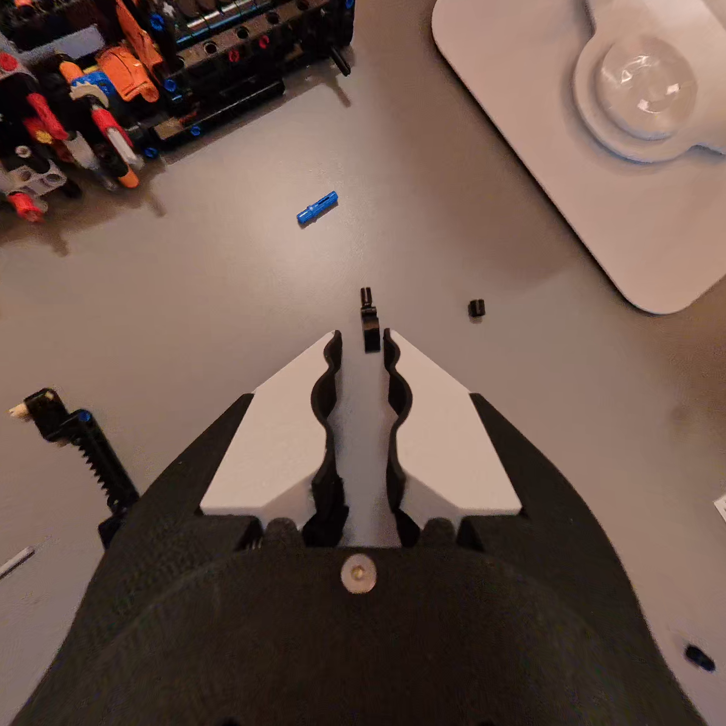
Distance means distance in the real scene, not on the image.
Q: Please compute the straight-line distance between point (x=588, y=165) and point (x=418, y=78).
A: 109 mm
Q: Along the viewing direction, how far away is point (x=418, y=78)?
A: 173 mm
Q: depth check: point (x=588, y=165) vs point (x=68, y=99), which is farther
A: point (x=588, y=165)
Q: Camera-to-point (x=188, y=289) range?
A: 150 mm
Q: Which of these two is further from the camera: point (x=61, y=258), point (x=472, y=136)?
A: point (x=472, y=136)
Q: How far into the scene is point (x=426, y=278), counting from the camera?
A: 163 mm
